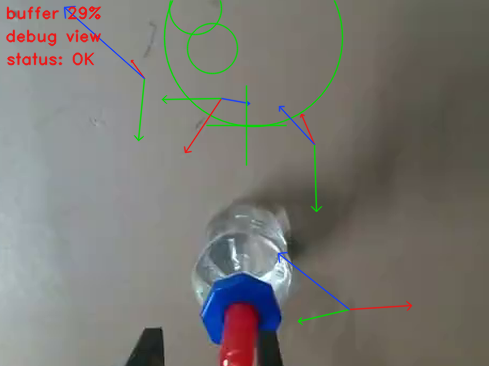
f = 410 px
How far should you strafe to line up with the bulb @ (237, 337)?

1.0 centimetres right

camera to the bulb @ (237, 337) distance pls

16.5 centimetres

